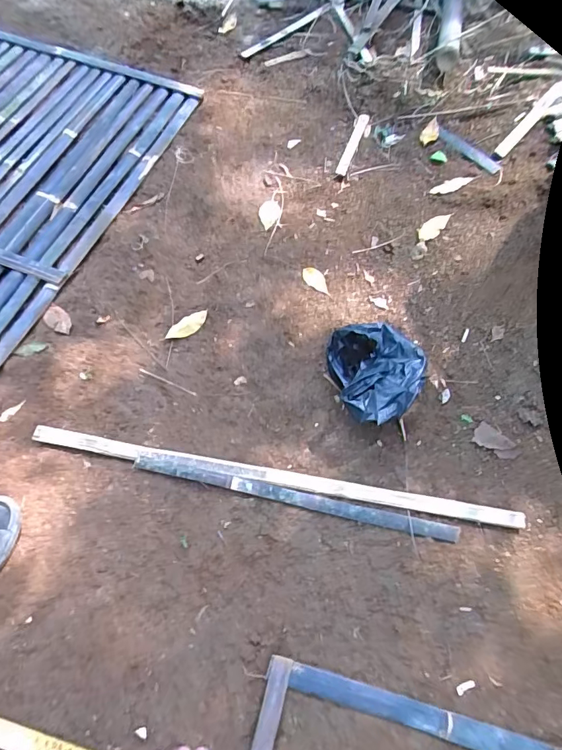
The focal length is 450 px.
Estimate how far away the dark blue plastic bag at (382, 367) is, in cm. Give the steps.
Opposite edges: (378, 322), (378, 425)
Real span ~ 19.8 cm
Span in pixels = 425 - 322 = 103 px
Depth = focal length * real span / span in pixels = 450 * 19.8 / 103 = 86.5 cm
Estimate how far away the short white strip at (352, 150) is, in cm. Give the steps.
Opposite edges: (365, 114), (339, 178)
Real span ~ 18.2 cm
Span in pixels = sqrt((365 - 339)**2 + (178 - 114)**2) = 69 px
Depth = focal length * real span / span in pixels = 450 * 18.2 / 69 = 118.7 cm
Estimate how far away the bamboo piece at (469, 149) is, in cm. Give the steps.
Opposite edges: (438, 132), (499, 172)
Real span ~ 18.6 cm
Span in pixels = sqrt((499 - 438)**2 + (172 - 132)**2) = 73 px
Depth = focal length * real span / span in pixels = 450 * 18.6 / 73 = 114.7 cm
